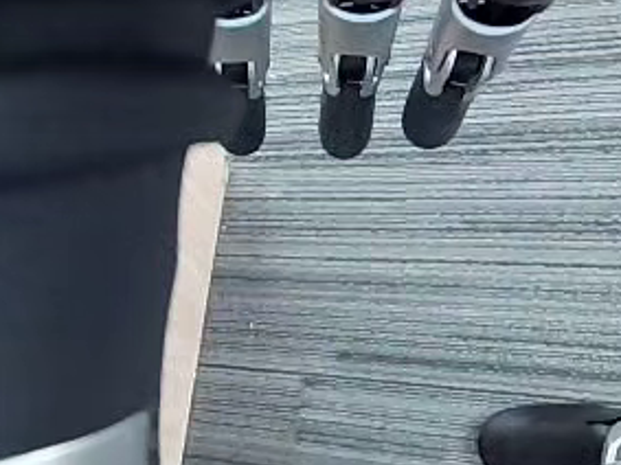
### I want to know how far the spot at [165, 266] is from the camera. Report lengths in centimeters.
6.0 centimetres

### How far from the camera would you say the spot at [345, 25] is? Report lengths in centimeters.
15.0 centimetres

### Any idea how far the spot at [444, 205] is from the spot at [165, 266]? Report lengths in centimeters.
60.0 centimetres

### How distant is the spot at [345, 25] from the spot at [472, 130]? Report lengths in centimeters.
53.3 centimetres

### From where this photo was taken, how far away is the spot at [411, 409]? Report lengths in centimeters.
59.0 centimetres

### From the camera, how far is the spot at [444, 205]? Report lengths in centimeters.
64.3 centimetres

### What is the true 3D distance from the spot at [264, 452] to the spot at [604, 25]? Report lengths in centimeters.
51.0 centimetres

